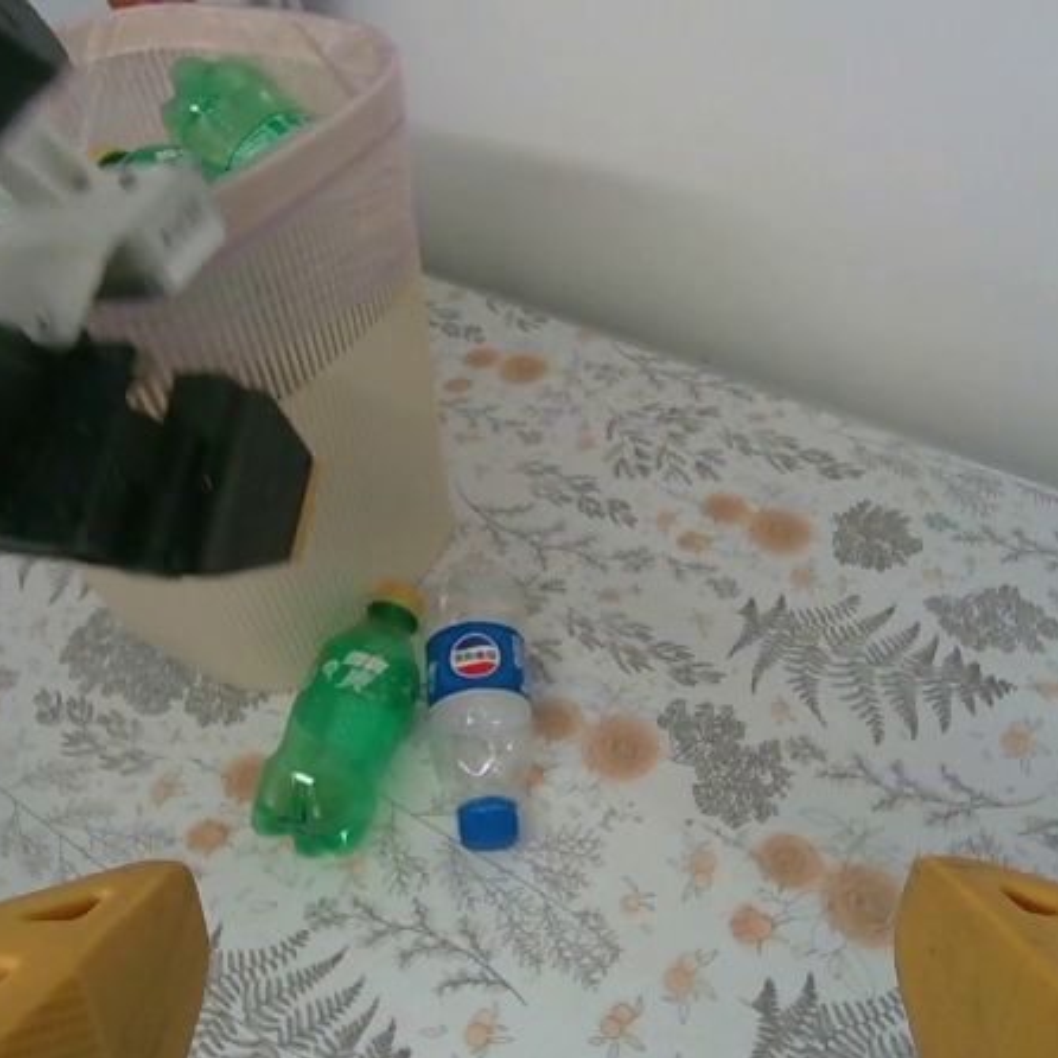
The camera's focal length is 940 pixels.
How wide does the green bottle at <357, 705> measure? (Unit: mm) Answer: about 59 mm
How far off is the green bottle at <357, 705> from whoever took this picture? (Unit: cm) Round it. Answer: about 49 cm
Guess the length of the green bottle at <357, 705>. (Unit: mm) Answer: about 161 mm
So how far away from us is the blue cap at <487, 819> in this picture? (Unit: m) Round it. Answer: about 0.46 m
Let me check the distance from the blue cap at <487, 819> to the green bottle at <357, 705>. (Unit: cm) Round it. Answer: about 9 cm
